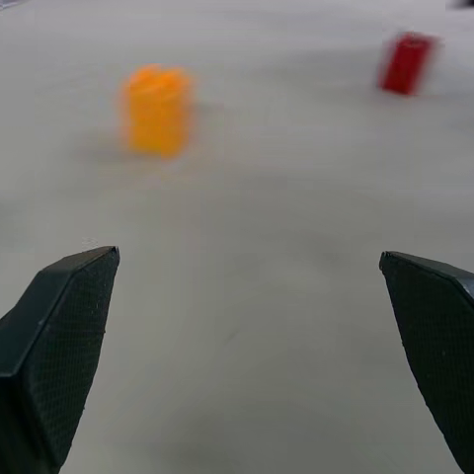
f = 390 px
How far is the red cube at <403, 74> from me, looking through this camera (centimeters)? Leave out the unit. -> 31.5
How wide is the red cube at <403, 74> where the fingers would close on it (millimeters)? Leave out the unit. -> 31
